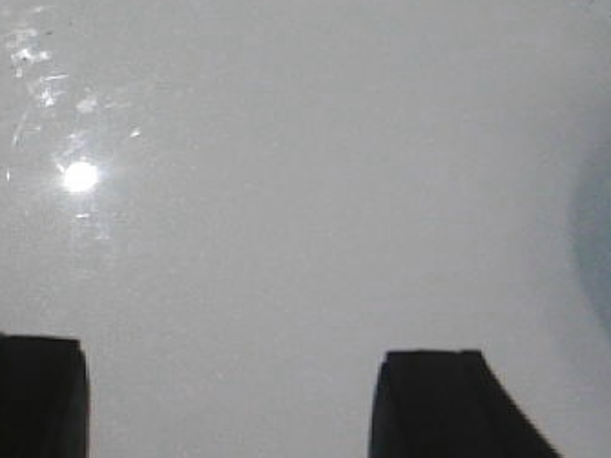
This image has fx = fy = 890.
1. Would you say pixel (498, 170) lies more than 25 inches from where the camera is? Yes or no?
no
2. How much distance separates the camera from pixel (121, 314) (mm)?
Its depth is about 350 millimeters.
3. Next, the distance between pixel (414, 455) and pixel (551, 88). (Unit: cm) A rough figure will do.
About 37 centimeters apart.
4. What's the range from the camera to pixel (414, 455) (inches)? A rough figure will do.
The camera is 4 inches from pixel (414, 455).
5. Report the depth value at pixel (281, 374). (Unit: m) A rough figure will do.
Around 0.35 meters.
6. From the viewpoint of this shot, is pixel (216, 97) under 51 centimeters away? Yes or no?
yes
